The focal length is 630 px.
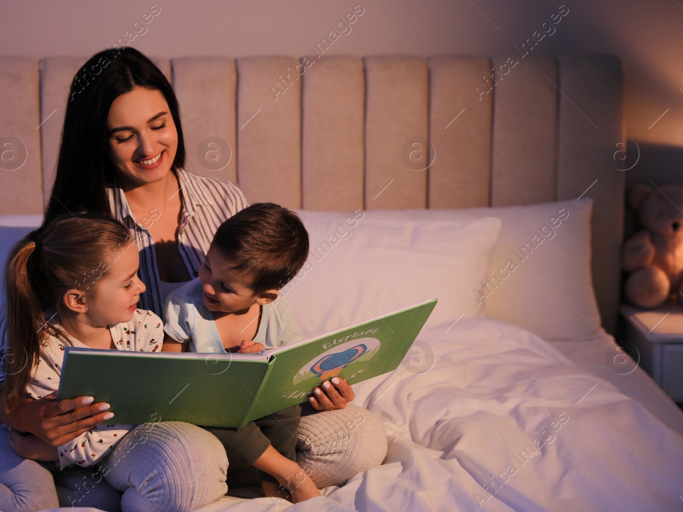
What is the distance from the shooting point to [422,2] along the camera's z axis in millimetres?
2236

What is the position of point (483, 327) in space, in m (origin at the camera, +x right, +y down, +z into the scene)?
(0.40, 0.20, 1.80)

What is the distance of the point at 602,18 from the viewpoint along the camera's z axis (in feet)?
7.44

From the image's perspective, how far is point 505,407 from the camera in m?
1.43

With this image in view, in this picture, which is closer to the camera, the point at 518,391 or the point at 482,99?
the point at 518,391

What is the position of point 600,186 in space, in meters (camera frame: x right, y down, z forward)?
(0.88, -0.24, 2.19)

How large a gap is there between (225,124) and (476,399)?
120cm

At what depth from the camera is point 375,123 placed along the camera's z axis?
212cm

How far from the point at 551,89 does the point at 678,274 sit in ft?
2.60

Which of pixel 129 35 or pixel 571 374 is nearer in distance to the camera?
pixel 571 374

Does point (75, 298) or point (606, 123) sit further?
point (606, 123)

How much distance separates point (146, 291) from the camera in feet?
4.72

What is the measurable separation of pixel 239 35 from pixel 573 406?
1592 millimetres

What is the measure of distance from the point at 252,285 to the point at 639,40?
1811 mm

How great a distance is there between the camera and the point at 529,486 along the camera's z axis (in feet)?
3.79

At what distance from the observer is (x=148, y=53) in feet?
7.01

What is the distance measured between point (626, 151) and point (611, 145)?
0.57 ft

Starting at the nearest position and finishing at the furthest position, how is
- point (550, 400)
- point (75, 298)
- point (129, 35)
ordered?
point (75, 298), point (550, 400), point (129, 35)

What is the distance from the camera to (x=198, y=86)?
2037 mm

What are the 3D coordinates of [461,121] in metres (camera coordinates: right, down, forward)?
(0.40, -0.46, 2.14)

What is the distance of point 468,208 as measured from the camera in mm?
2168

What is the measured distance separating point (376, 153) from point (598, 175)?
0.76 metres

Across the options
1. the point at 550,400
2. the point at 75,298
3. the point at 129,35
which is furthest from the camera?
the point at 129,35
